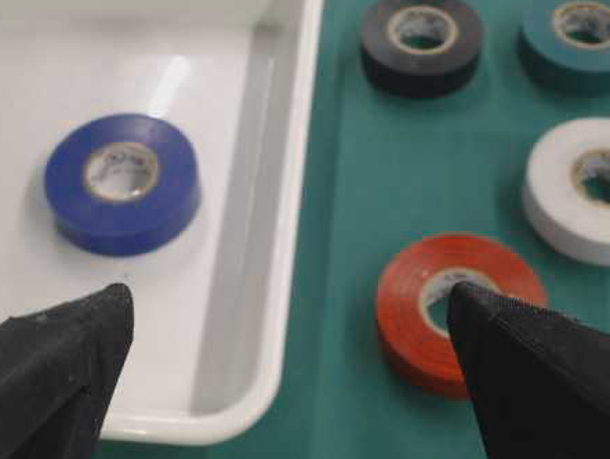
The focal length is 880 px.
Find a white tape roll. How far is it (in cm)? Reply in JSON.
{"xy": [607, 191], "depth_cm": 43.4}
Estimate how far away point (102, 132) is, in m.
0.438
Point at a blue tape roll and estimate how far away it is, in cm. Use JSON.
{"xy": [122, 188], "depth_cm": 42.6}
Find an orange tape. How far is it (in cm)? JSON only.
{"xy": [420, 275], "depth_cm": 39.2}
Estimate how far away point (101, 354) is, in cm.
14.9
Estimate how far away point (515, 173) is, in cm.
44.4
